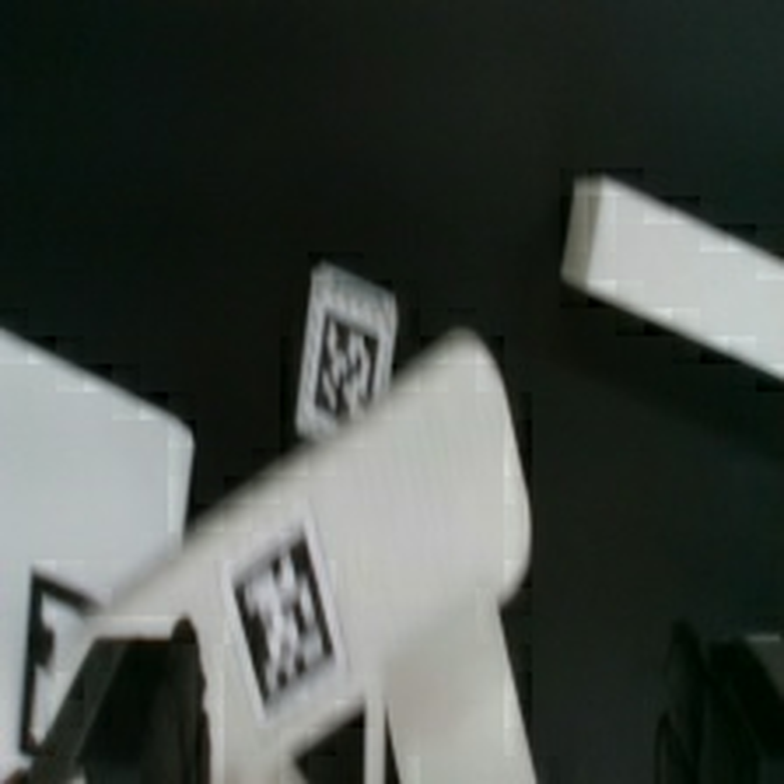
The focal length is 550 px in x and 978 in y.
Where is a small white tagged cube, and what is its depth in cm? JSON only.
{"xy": [351, 323], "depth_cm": 19.4}
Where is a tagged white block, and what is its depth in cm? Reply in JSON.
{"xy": [638, 253], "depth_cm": 19.1}
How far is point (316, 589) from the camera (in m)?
0.14
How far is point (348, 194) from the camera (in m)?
0.22
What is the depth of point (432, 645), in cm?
14.0
